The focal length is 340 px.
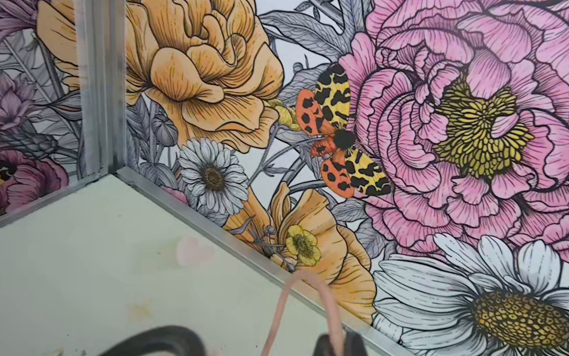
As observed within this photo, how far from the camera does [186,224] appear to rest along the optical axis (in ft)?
1.77

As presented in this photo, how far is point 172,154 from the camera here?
568 mm

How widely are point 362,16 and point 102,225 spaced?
0.42 metres

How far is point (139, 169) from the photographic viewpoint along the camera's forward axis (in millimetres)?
625

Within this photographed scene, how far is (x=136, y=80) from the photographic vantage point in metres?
0.54

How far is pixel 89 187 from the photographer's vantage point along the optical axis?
0.55 meters

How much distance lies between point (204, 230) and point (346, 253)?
0.748ft

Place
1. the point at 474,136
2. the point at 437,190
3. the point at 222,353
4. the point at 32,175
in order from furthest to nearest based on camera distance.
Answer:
1. the point at 32,175
2. the point at 222,353
3. the point at 437,190
4. the point at 474,136

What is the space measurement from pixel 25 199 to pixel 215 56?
34.6 centimetres

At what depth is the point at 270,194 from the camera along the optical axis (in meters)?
0.49

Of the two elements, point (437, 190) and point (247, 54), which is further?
point (247, 54)

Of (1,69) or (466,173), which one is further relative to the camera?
(1,69)

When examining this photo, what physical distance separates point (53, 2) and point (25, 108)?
13.2 centimetres

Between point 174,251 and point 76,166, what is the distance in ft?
0.77

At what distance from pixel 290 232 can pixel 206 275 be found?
12.3 centimetres

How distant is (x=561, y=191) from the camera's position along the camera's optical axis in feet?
0.95

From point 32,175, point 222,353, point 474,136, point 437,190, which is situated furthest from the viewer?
point 32,175

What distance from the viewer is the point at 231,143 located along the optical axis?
1.621ft

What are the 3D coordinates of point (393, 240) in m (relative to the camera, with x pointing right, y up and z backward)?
(0.141, -0.074, -0.416)

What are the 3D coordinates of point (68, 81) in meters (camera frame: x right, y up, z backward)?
(-0.292, 0.127, -0.517)

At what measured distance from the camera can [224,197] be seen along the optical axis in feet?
1.80

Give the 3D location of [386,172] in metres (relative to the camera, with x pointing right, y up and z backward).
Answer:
(0.122, 0.006, -0.384)

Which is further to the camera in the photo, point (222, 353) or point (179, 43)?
point (179, 43)
